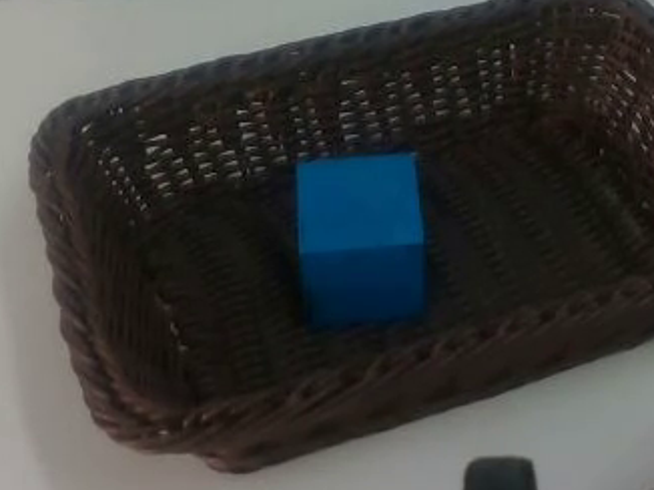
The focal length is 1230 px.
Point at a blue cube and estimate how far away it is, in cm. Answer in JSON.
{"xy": [360, 237], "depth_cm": 48.0}
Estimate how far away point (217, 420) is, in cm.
42.1
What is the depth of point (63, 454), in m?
0.49
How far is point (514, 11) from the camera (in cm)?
58.4
